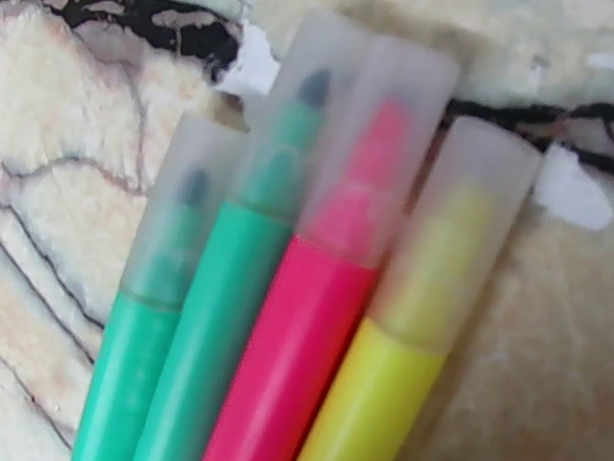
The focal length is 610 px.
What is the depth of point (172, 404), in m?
0.105
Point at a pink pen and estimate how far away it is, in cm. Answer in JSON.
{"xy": [375, 140], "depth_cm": 9.7}
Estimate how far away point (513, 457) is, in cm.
10.2
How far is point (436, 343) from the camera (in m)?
0.095
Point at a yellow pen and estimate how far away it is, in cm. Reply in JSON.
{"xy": [476, 188], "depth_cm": 9.7}
